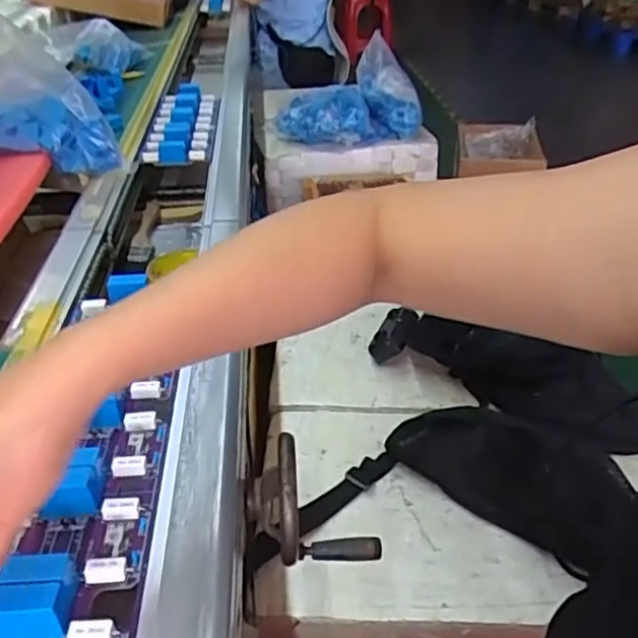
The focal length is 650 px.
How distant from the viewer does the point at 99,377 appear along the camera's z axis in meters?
0.301

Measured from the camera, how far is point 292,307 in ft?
1.229

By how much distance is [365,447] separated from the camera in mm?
775

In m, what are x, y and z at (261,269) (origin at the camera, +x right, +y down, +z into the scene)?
(-0.030, -0.026, 0.341)

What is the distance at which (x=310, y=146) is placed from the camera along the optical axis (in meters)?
1.493

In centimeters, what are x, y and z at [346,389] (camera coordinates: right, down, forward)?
(3.7, 9.2, 85.4)

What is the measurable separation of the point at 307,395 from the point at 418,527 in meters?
0.240

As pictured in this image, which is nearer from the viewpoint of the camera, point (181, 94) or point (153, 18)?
point (181, 94)

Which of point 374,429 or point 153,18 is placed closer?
point 374,429

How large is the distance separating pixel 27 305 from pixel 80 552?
285 mm

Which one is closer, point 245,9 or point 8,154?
point 8,154

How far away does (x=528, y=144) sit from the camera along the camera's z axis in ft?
5.739

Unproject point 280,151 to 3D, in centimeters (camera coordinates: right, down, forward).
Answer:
(-8.6, -37.8, 147.7)

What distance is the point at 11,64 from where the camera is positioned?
30.72 inches

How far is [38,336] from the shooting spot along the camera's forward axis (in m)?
0.560

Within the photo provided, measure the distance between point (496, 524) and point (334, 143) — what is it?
1.015 m

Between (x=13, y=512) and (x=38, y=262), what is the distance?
0.604 meters

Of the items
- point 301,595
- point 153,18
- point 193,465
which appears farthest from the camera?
point 153,18

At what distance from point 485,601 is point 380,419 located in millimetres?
257

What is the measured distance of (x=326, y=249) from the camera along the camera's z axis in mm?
352

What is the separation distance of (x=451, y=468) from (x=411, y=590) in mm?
141

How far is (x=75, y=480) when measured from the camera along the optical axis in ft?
1.345

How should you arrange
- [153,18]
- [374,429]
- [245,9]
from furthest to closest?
[245,9], [153,18], [374,429]
